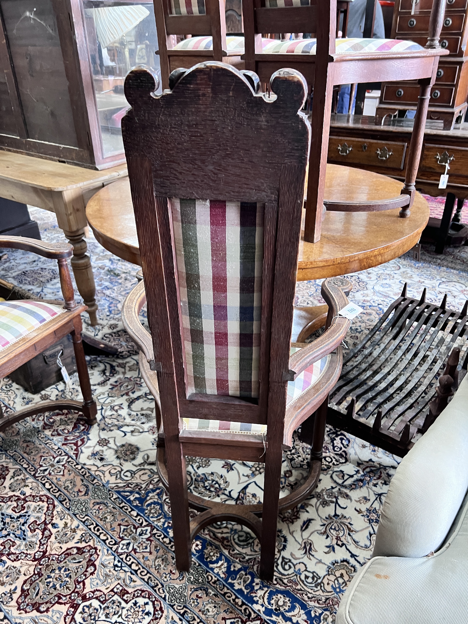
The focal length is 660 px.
Of the vertical oak stile near (279,355) and point (190,138), the camera is farther from the vertical oak stile near (279,355).
The photo places the carved oak chair near (223,286) at a depth of 1.4m.
The z-distance from the camera to point (282,342) is 1.5m.
Point (215,237) lies at roughly 1.4m from the camera.
The vertical oak stile near (279,355) lies at a distance from the carved oak chair near (223,286) of about 0.2m.
